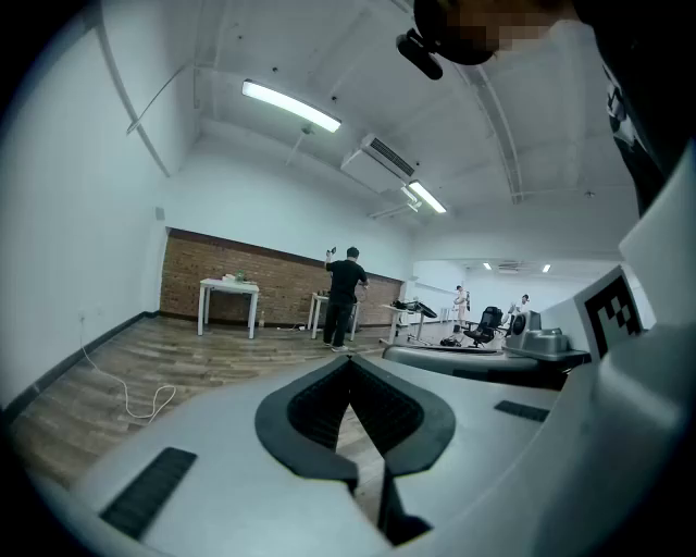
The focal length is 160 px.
Quick check: how far is the person seen at <345, 297> from pixel <207, 321> (feet)? Answer: 7.5 feet
How far is pixel <465, 187> to pixel <400, 329> (feet)? Answer: The distance is about 12.8 feet.
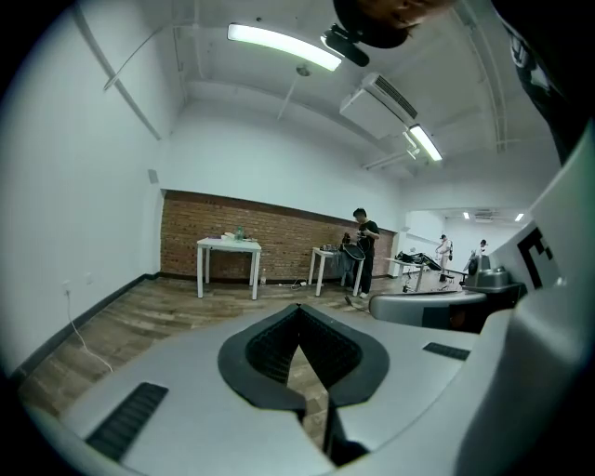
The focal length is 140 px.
Quick check: how far is pixel <184, 284> from pixel <348, 261> (feet)? Answer: 8.6 feet
How far is pixel <349, 155> to the brick wall seen at <280, 235> (feet)? Answer: The distance is about 7.6 feet.
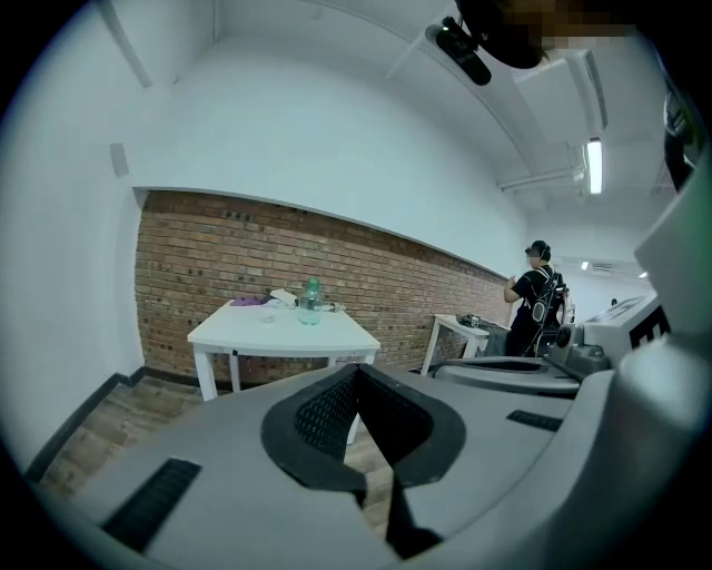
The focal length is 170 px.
Quick check: how far is pixel <446, 205> from the white square-topped table seen at <250, 331> (feet)? Answer: 6.0 feet
How far is pixel <249, 374> to pixel <236, 246> (feet)? Answer: The distance is about 3.1 feet.
